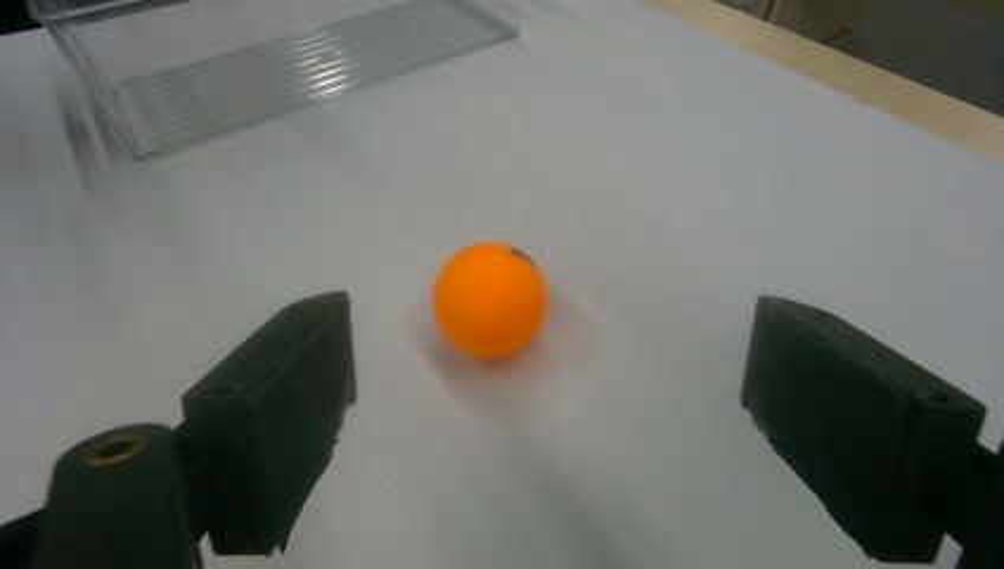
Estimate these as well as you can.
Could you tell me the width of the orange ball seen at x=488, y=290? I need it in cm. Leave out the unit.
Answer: 3.8
